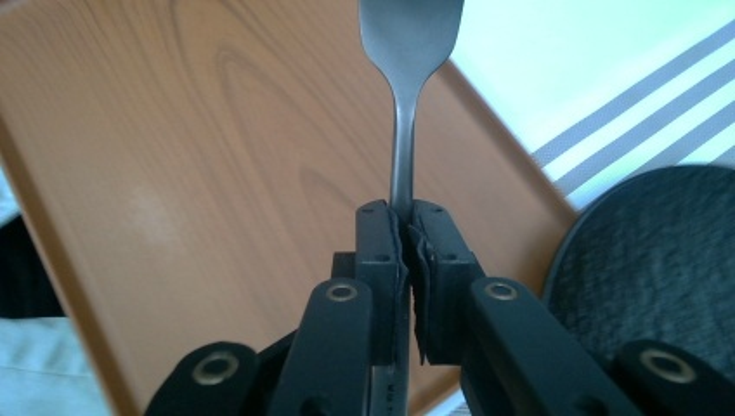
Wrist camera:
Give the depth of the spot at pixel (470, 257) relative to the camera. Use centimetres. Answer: Its depth is about 7.9 centimetres.
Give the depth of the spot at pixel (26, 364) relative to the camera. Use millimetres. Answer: 208 millimetres or so.
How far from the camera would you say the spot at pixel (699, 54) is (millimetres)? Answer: About 263 millimetres.
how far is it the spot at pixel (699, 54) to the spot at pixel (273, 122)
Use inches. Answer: About 11.8 inches.
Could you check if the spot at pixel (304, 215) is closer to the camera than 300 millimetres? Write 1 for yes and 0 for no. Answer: 1
